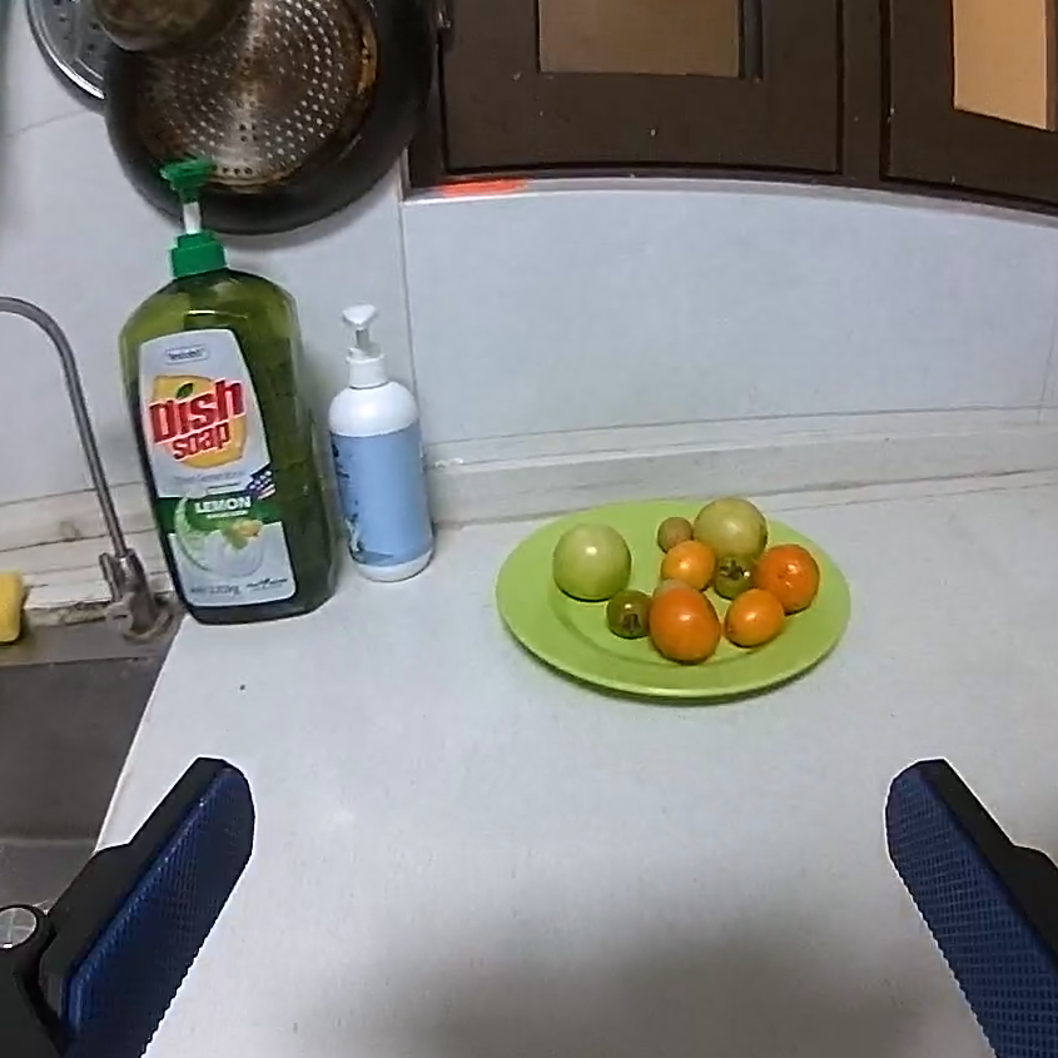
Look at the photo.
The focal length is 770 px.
Distance of the fruits at (x=693, y=570) from the lens, in cm? Just the number.
Answer: 47.7
Distance of the white pump bottle at (x=380, y=461) from the lens, in cm? Just the number.
Answer: 47.7
Distance of the pale worktop at (x=580, y=887) from the lens, in cm? Just the number.
Answer: 30.3
Distance of the green plate at (x=786, y=667) from the lens, in cm? Just the number.
Answer: 40.0
Distance of the green bottle at (x=229, y=461) from the lens, in cm? Just the number.
Answer: 42.2
Could a parallel gripper set to 2.5 cm close around the white pump bottle at (x=380, y=461)?
Answer: no
